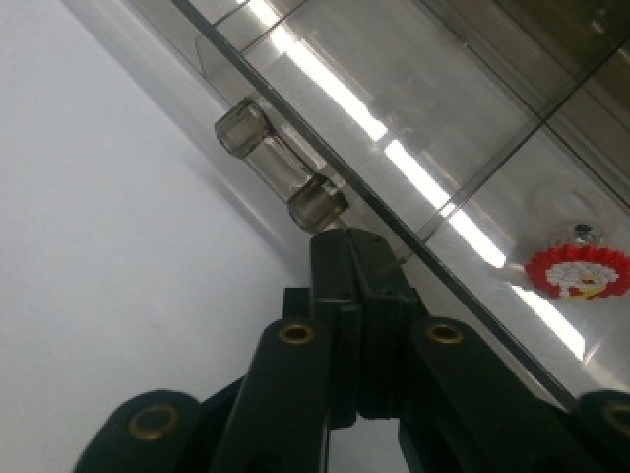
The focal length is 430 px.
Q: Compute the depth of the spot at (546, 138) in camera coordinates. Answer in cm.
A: 12.9
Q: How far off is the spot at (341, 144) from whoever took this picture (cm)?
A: 12.0
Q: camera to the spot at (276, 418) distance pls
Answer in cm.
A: 4.7
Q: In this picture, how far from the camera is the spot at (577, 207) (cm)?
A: 12.7
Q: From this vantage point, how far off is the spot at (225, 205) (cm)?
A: 11.2
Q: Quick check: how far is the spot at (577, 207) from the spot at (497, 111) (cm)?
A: 3.7
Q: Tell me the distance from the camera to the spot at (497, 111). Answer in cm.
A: 12.9
